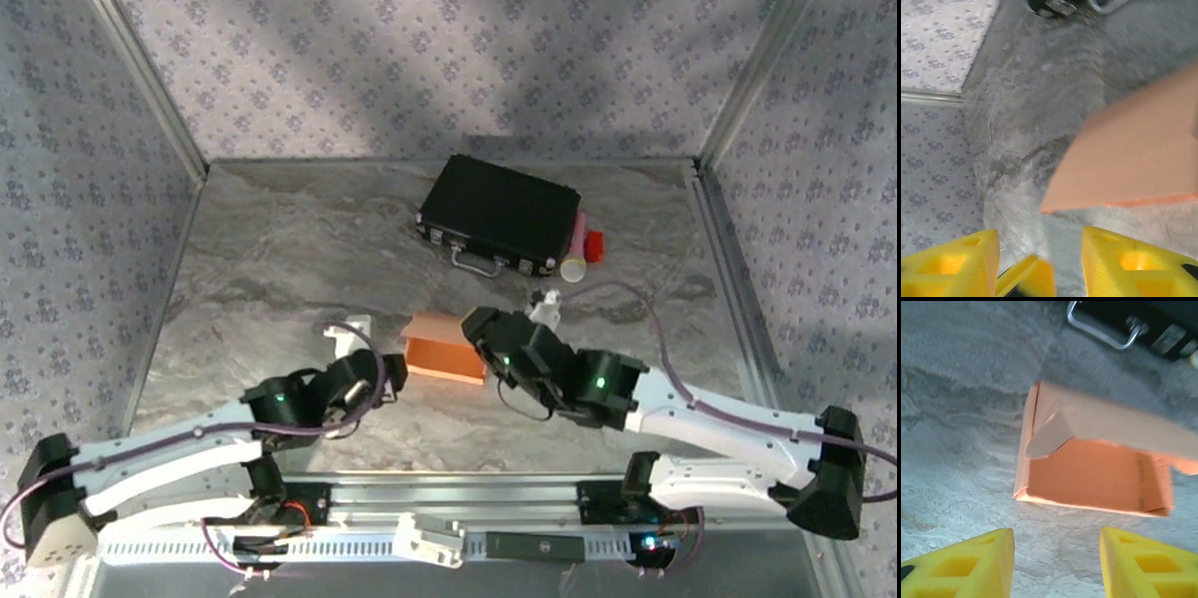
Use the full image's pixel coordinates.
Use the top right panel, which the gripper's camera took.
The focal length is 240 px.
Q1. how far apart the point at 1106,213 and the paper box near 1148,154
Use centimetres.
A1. About 19.5 centimetres

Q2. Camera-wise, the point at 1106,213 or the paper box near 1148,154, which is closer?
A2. The paper box near 1148,154

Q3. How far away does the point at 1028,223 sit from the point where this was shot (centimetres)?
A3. About 50.1 centimetres

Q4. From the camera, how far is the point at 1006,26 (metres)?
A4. About 0.562 metres

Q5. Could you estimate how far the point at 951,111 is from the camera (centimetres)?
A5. About 84.9 centimetres

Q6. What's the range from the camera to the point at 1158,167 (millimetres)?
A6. About 152 millimetres

